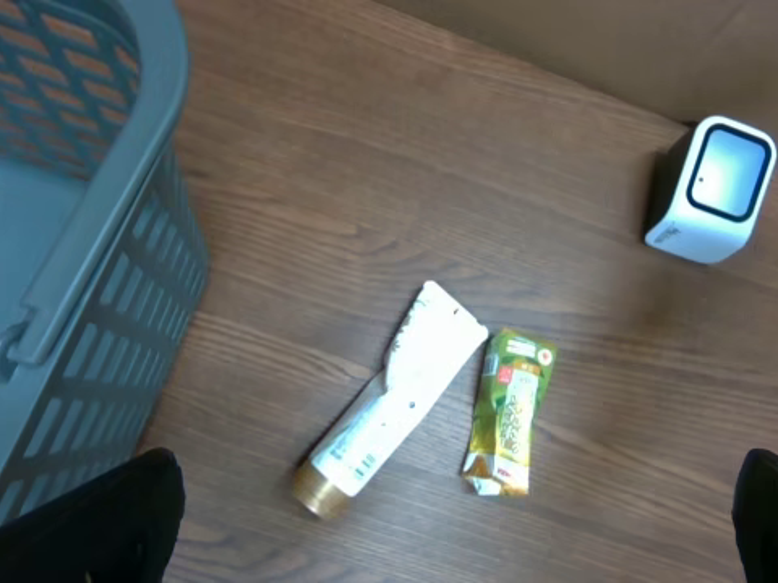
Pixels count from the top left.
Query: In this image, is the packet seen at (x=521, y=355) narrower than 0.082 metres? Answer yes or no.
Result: Yes.
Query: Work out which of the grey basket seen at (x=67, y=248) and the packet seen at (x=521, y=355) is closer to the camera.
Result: The grey basket, it seems.
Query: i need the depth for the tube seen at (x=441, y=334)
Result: It's about 46 centimetres away.
